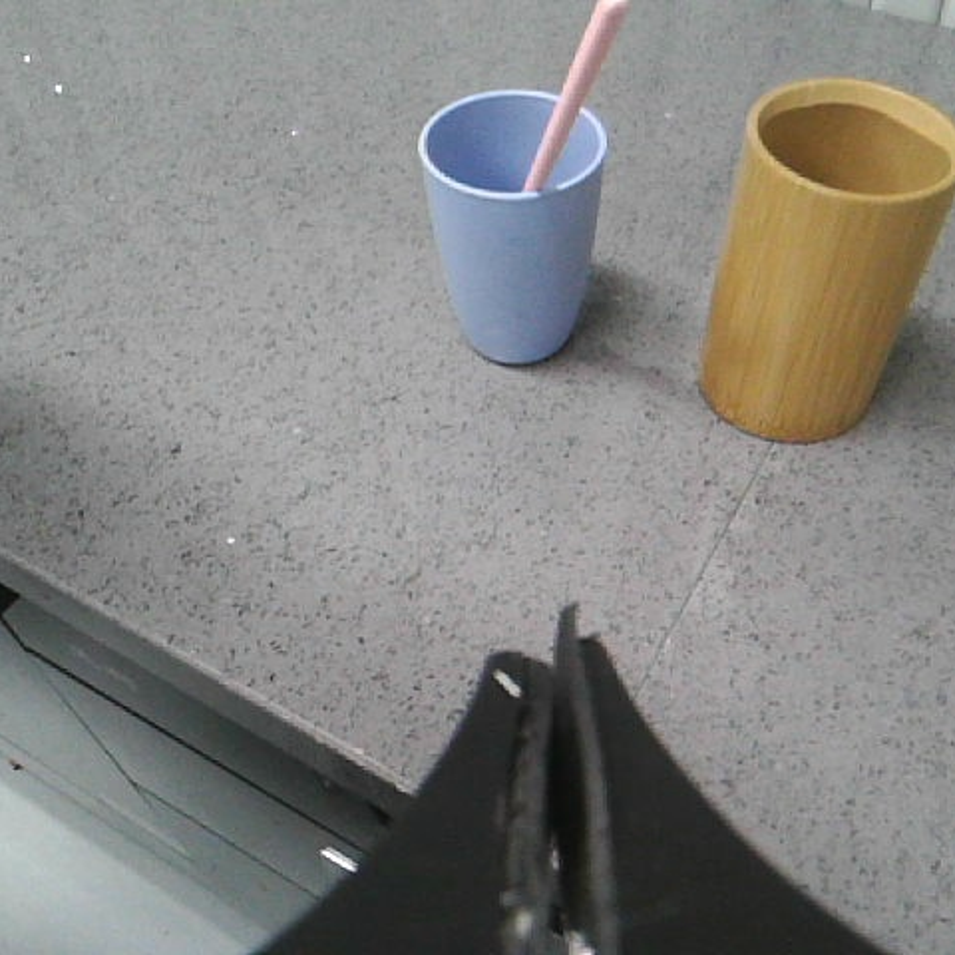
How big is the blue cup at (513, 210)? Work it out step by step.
Actual size: about 12.1 cm
Opposite edges: (513, 92), (513, 363)
Size in pixels = 363 - 92 = 271 px
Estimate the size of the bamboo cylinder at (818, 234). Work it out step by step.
Actual size: about 14.9 cm
Opposite edges: (741, 425), (880, 85)
Size in pixels = sqrt((880 - 741)^2 + (425 - 85)^2) = 367 px
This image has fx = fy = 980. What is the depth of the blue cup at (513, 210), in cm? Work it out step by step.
Depth = focal length * actual size / size in pixels = 980 * 12.1 / 271 = 43.8 cm
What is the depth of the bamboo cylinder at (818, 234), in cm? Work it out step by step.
Depth = focal length * actual size / size in pixels = 980 * 14.9 / 367 = 39.8 cm
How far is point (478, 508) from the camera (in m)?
0.42
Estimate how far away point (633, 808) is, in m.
0.08
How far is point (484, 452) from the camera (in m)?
0.44
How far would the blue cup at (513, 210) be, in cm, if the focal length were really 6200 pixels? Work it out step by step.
Depth = focal length * actual size / size in pixels = 6200 * 12.1 / 271 = 276.8 cm
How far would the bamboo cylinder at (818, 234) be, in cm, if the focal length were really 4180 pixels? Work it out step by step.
Depth = focal length * actual size / size in pixels = 4180 * 14.9 / 367 = 169.7 cm
